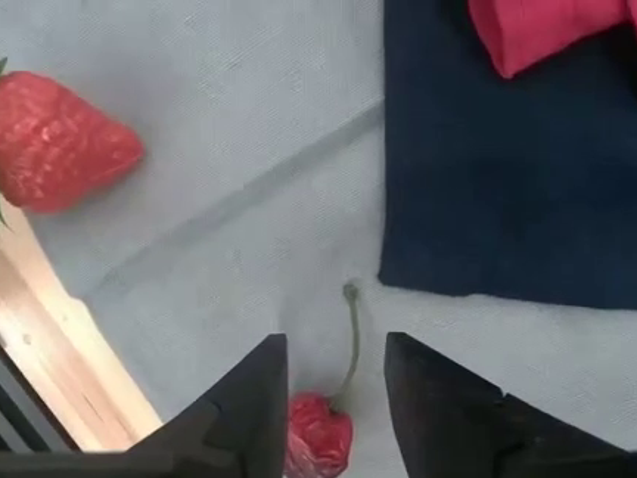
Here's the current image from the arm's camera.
> Shifting the strawberry seen at (40, 139) which way, left or right in the camera view, would widen the horizontal gap between it and the small red cherry seen at (317, 437)?
left
> Which way should the wrist shift in the image, right or left, to go from hovering above the strawberry seen at (40, 139) to hovering above the small red cherry seen at (317, 437)?
right
